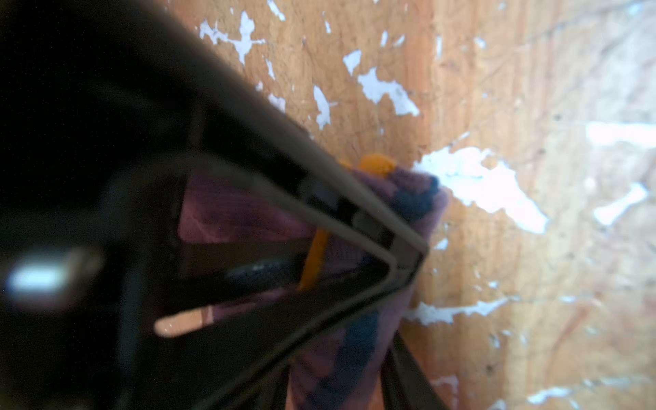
Please tell me the depth of the spot at <584, 300> as seen from the camera. Write numbers in words. Six centimetres.
Now find how far the spot at <357, 141> is from the spot at <514, 339>. Write numbers in words. Eight centimetres.
What's the camera depth reading for the spot at <514, 339>? Write numbers in words. Seven centimetres.
How far away from the viewer does the spot at <344, 19> sit? Write numbers in words. Seven centimetres.
which one closer to camera, the spot at <525, 184> or the spot at <357, 141>? The spot at <525, 184>.
How much distance separates the camera from the spot at <475, 157>? Write numbers in words. Seven centimetres.
Distance of the spot at <373, 96> from the lens? Write numbers in words. Eight centimetres.
Based on this photo, what's the distance between the spot at <373, 96> and the spot at <475, 157>? Write numbers in words. Four centimetres.
